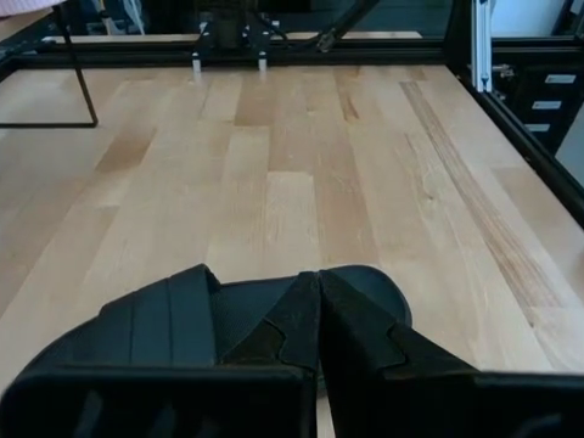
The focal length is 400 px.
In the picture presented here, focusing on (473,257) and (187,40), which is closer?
(473,257)

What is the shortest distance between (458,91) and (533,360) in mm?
440

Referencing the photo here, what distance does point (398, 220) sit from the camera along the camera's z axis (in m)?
0.366

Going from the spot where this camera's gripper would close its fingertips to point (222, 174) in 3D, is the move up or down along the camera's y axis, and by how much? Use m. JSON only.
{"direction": "up", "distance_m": 0.068}

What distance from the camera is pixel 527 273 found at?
31.9 cm

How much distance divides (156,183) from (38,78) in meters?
0.403

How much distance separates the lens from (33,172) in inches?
16.58

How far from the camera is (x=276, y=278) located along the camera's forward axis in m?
0.283

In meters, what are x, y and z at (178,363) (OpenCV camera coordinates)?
(-0.057, 0.072, 0.192)

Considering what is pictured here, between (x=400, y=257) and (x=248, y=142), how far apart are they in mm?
237

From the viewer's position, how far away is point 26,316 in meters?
0.276

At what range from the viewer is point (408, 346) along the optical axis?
6.5 centimetres

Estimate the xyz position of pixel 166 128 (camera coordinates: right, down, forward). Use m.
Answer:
(-0.163, -0.117, 0.501)

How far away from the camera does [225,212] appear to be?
37.4 centimetres

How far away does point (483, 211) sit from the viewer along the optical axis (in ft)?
1.237

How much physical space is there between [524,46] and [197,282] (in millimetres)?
706

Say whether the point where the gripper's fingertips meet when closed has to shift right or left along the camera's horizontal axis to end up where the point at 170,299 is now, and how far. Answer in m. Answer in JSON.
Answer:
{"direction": "left", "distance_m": 0.074}

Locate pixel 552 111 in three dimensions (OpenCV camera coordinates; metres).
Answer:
(0.456, -0.188, 0.709)

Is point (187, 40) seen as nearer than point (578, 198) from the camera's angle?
No

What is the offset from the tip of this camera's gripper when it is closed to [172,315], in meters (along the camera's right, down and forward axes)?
(-0.071, 0.033, 0.103)

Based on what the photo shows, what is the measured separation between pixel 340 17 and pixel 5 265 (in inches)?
22.85

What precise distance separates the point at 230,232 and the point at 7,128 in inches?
14.86

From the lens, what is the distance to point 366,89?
1.958 feet

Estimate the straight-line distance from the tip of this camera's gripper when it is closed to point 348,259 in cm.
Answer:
22.1

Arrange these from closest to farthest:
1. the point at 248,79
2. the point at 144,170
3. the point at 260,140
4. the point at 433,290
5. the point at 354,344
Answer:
the point at 354,344
the point at 433,290
the point at 144,170
the point at 260,140
the point at 248,79

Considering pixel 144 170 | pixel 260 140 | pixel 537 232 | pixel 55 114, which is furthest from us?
pixel 55 114

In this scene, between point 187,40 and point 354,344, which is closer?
point 354,344
